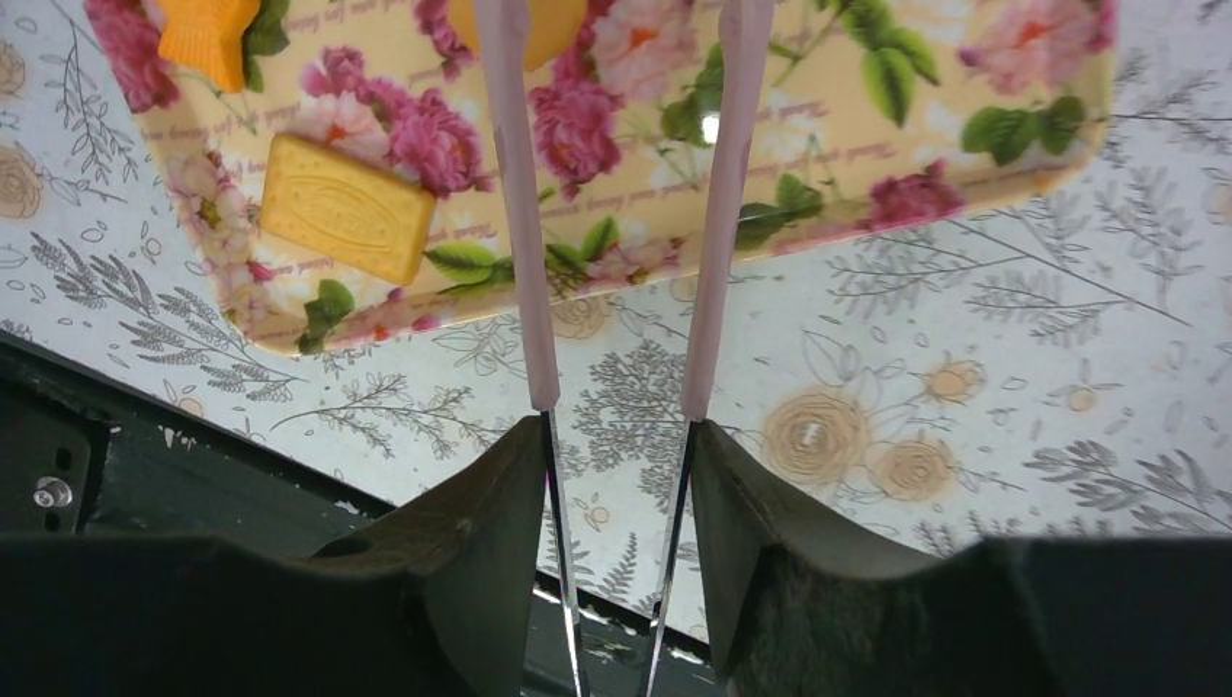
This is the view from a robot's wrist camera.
[request] Which half of the photo should I crop off to remove the orange biscuit near (198, 35), left or right? Format: JSON
[reply] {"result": "left"}
[request] If y counts upward from the bottom of the image, does max(y of the rectangular yellow biscuit near (340, 206), y of the orange biscuit near (198, 35)) equal the y of the rectangular yellow biscuit near (340, 206)? Format: JSON
[reply] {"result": "no"}
[request] On which side should I place a label so it sits over the rectangular yellow biscuit near (340, 206), right or left? Format: JSON
[reply] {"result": "left"}
